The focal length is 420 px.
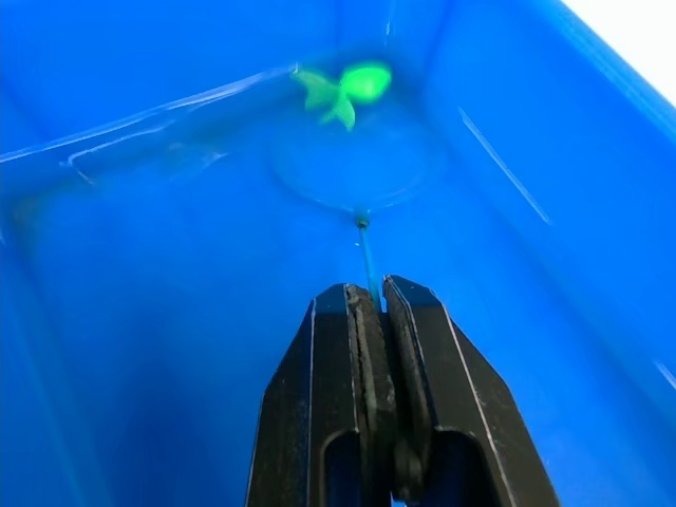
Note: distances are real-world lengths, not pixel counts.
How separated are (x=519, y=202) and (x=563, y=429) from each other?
3.13 inches

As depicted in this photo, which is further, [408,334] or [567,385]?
[567,385]

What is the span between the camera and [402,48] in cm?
16.8

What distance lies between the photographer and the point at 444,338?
0.222 feet

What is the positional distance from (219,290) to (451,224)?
0.289 ft

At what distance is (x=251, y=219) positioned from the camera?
15.0cm

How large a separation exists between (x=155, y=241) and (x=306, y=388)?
4.22 inches

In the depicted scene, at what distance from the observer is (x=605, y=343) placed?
0.468 feet

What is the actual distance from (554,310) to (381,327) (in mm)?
96

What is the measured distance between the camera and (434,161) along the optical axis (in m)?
0.17

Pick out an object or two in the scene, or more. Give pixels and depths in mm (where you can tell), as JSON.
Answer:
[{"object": "green fish", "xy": [344, 87], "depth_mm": 172}, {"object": "net", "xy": [353, 170]}]

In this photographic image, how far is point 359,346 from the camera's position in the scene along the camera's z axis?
0.07m

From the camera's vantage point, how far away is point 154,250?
0.476 ft

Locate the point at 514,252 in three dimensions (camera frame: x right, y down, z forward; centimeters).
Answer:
(6.6, 0.0, 15.5)

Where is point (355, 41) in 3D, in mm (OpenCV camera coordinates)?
(7, -85, 167)

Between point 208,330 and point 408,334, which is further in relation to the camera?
point 208,330

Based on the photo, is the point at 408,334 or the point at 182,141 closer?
the point at 408,334

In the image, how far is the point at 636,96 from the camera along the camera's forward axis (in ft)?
0.35
